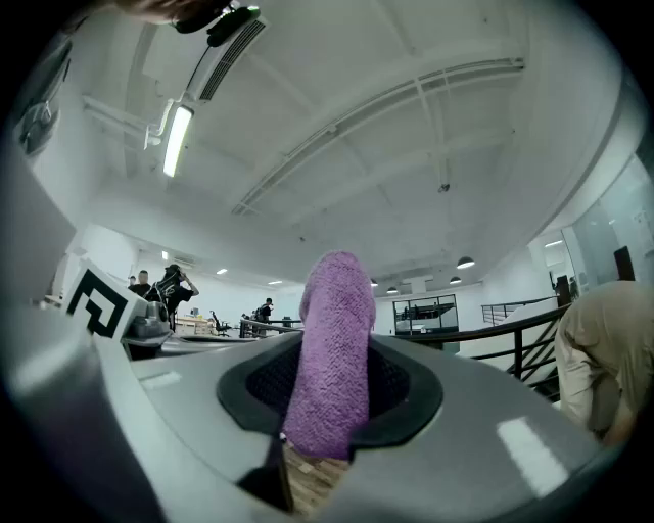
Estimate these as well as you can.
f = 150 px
> Which sits in front relative to the camera, the surface at (383,180) or the surface at (244,158)?
the surface at (244,158)
> What's the camera's distance to the surface at (471,294)? (Unit: cm) A rough figure will do. Write numbers in words.
five hundred eighty-two centimetres
> Is it the surface at (420,245) or the surface at (239,260) that's closer to the camera?
the surface at (239,260)
> Along the viewing direction, how far away is the surface at (274,273)? (Unit: cm) A rough figure will do. Write numbers in words.
three hundred seventy centimetres
> depth from camera for the surface at (212,220)
(Unit: cm) A rough figure will do. Write numbers in words.
two hundred seventy-three centimetres
